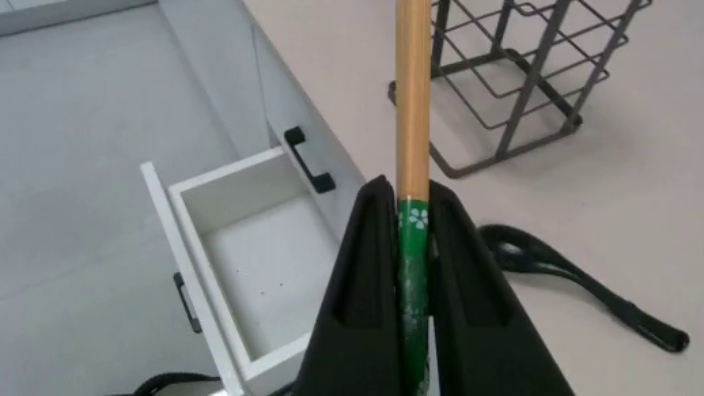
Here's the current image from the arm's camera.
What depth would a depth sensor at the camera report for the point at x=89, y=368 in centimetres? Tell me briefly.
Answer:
Looks like 102.3 centimetres.
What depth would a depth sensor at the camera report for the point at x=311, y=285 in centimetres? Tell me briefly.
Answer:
Looks like 74.2 centimetres.
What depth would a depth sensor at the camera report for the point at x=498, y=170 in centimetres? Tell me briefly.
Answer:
Looks like 38.2 centimetres.
